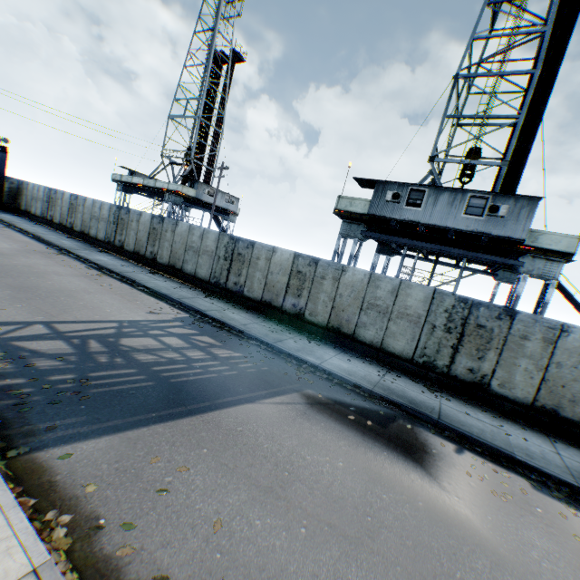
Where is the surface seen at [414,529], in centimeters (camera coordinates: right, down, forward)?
(193, 371, 448)

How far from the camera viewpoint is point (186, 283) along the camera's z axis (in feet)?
55.6

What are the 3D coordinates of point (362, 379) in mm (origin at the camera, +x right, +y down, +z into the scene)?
(2349, 2910, 9453)

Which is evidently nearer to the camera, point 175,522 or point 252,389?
point 175,522

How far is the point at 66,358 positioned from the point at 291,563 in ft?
20.5

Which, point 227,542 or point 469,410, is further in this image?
point 469,410

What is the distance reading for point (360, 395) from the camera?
869cm

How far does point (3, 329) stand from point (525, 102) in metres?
23.6

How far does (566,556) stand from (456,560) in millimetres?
2258

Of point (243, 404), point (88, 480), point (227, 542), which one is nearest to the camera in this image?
point (227, 542)

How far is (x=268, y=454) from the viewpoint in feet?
17.3

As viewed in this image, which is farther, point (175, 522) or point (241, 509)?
point (241, 509)

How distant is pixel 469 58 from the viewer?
59.5 ft

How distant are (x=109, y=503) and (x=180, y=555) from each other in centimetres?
116

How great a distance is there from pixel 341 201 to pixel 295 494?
1448 centimetres

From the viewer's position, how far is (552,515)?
18.5 ft

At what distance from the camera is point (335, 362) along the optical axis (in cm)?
1033

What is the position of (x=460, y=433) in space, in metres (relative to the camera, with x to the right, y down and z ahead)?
(4.51, 3.79, 7.65)

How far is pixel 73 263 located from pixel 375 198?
1659 cm

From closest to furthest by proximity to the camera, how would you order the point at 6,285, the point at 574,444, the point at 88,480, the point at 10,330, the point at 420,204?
the point at 88,480
the point at 10,330
the point at 574,444
the point at 6,285
the point at 420,204

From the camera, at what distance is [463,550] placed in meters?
4.34

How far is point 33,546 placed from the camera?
289 cm

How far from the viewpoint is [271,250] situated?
1420 centimetres
